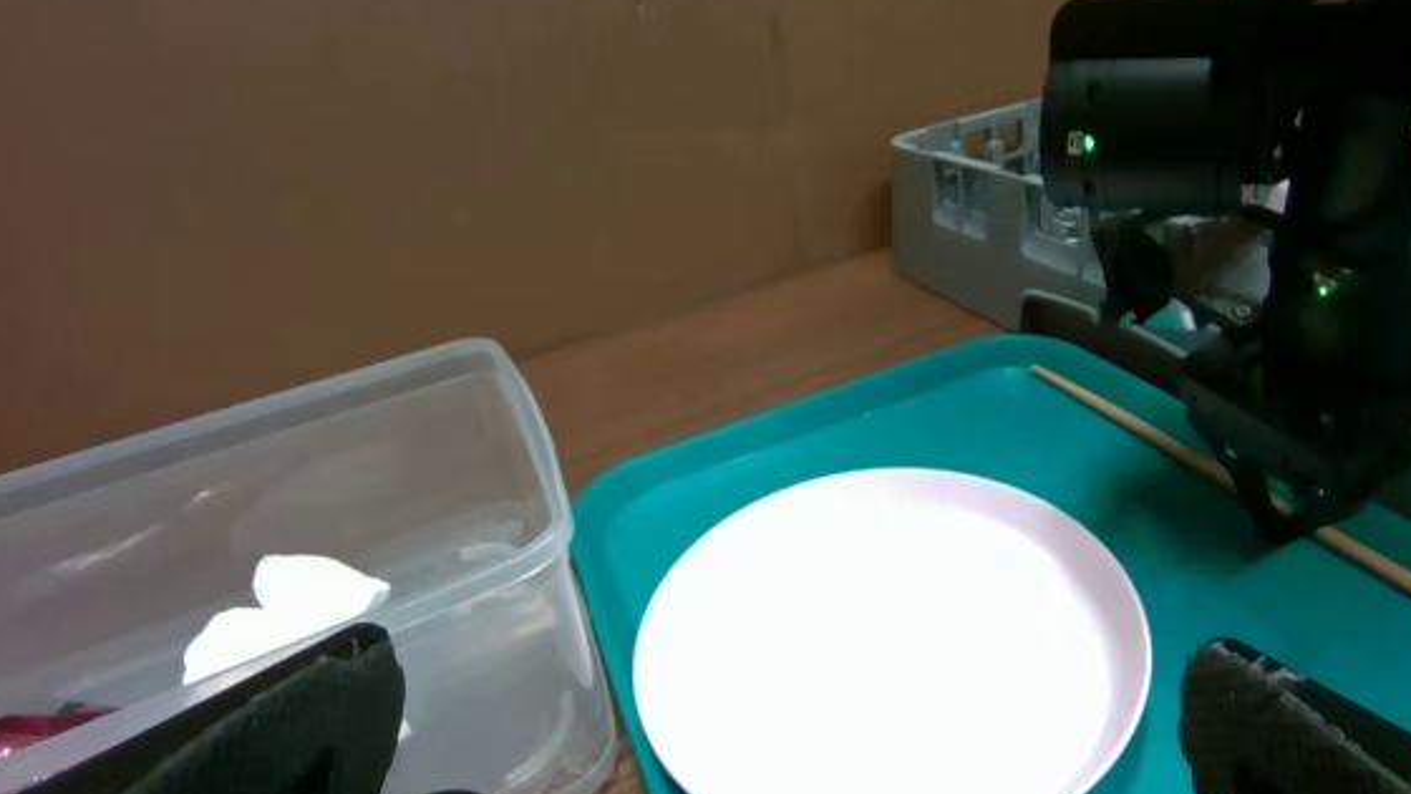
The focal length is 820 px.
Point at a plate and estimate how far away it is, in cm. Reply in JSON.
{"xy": [890, 664], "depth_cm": 30.8}
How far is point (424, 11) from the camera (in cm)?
49.6
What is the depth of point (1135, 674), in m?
0.280
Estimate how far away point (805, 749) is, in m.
0.280
